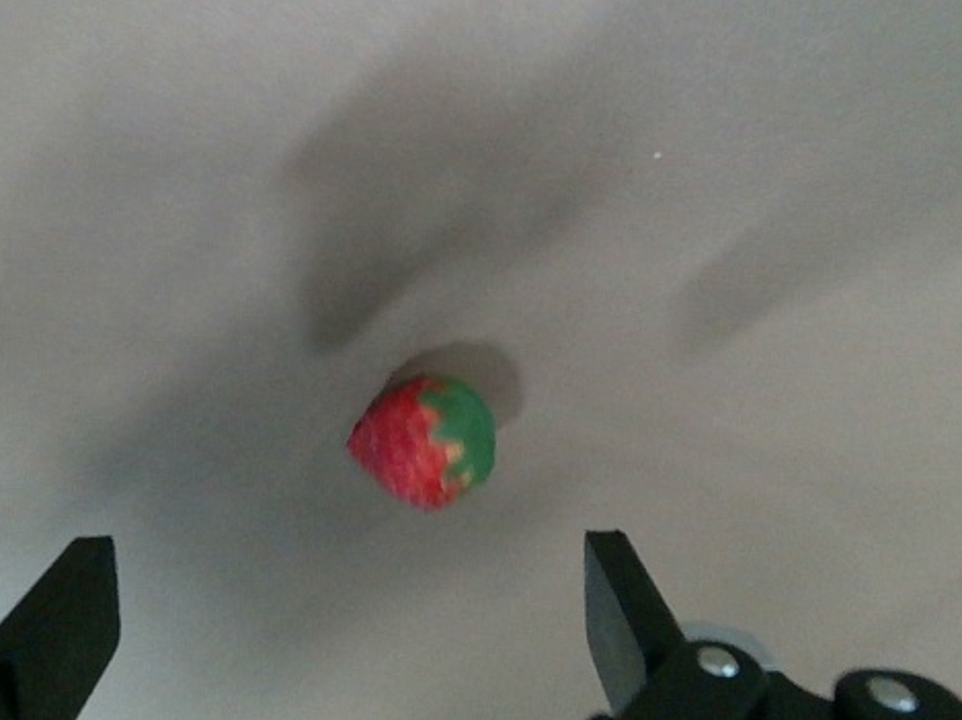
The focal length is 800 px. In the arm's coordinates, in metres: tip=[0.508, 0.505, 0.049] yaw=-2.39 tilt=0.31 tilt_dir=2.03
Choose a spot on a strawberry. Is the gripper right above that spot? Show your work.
Strawberry: pixel (425, 440)
Going straight down, the gripper lands at: (374, 432)
Error right in the picture: about 0.013 m
Error up in the picture: about 0.002 m
Picture right, in the arm's axes = (cos(yaw), sin(yaw)) = (cos(-2.39), sin(-2.39)) = (-0.731, -0.683)
Picture up, in the arm's axes = (-sin(yaw), cos(yaw)) = (0.683, -0.731)
Move = error right * picture right + error up * picture up = 0.013 * (-0.731, -0.683) + 0.002 * (0.683, -0.731) = (-0.008, -0.010) m
Target = tip + move = (0.508, 0.505) + (-0.008, -0.010) = (0.500, 0.495) m
Distance to move = sqrt((-0.008)^2 + (-0.010)^2) = 0.013 m
Lined up (within 0.02 m)? 0.013 < 0.02, so yes
